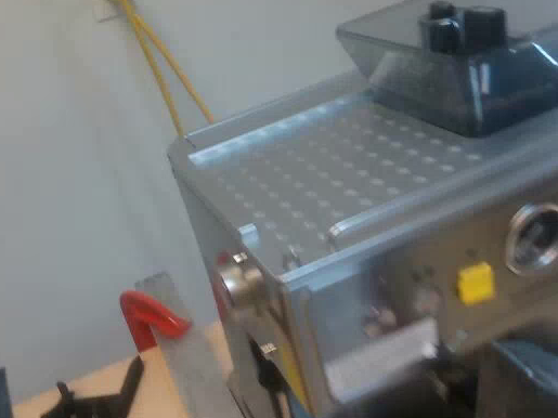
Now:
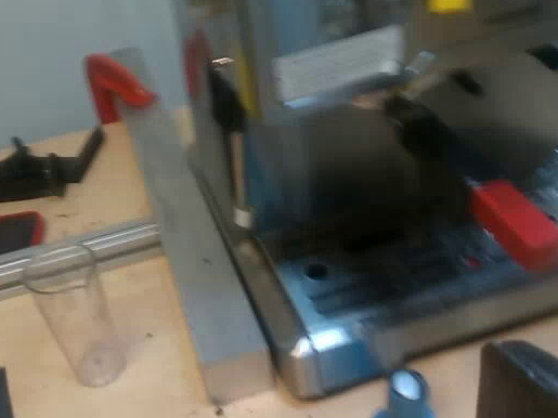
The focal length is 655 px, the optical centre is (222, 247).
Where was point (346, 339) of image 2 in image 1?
out of view
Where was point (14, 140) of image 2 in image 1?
[59, 385]
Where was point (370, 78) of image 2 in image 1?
[411, 362]
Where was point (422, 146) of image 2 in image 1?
[472, 412]
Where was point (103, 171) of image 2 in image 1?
[146, 405]
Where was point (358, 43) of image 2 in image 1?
[397, 337]
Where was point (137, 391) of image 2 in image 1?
out of view
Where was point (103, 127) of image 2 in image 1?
[141, 355]
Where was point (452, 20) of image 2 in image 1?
[479, 302]
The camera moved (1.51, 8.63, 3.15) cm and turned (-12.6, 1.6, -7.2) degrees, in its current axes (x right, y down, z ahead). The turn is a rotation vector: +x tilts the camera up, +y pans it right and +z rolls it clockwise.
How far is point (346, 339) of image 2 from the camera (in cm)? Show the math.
Same point in image 1: out of view, so can't triangulate
Depth by eye ≈ 46.0 cm
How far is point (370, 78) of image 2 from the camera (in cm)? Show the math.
Same point in image 1: (411, 362)
Lens distortion: small
Corrected for the turn = (411, 362) rotated by (12.6, -1.6, 7.2) degrees = (382, 238)
Disparity in y = 238 − 78 = 160 px
Pixels from centre = 238 − 247 = -9 px
Depth = (focal length × move down − pixels from centre × move ahead) ÷ disparity = (655 × 8.63 − (-9) × 3.15) ÷ 160 = (5652.65 − (-28.35)) ÷ 160 = 5681 ÷ 160 = 35.5 cm
